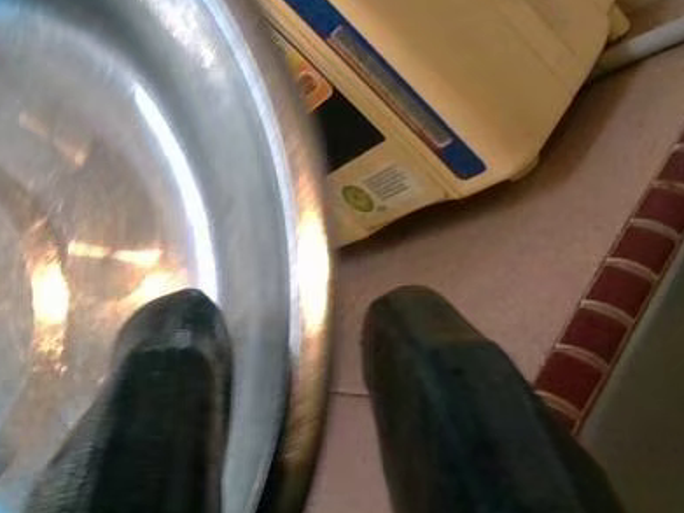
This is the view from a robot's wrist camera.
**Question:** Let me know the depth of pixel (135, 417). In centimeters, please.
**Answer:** around 6.5 centimeters

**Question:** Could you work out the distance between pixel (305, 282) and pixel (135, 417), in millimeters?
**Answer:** around 31 millimeters

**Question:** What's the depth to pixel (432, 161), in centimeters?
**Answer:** around 31.8 centimeters

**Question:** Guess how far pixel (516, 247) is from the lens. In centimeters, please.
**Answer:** around 29.9 centimeters

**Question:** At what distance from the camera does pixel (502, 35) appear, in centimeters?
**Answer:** around 30.1 centimeters

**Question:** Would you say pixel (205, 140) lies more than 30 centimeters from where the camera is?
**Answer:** no

